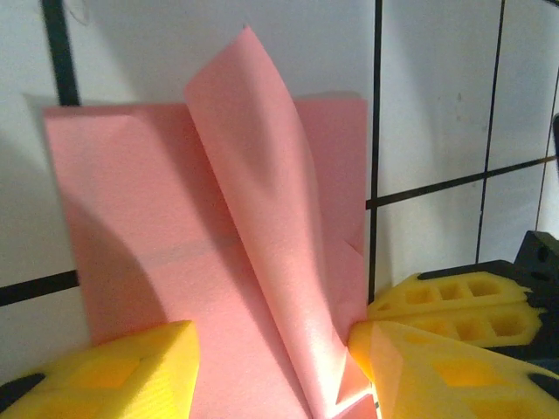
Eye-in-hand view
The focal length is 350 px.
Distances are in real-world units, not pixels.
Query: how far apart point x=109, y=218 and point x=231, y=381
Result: approximately 6.4 centimeters
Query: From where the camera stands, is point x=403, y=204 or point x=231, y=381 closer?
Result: point x=231, y=381
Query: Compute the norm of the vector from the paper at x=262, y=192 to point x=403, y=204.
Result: approximately 8.4 centimeters
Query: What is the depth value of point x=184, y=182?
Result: approximately 8.8 centimeters
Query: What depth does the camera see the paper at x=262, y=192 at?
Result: approximately 8.9 centimeters
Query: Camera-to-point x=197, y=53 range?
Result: approximately 8.5 centimeters
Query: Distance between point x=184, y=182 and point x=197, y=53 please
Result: approximately 3.2 centimeters
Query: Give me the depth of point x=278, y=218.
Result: approximately 9.3 centimeters
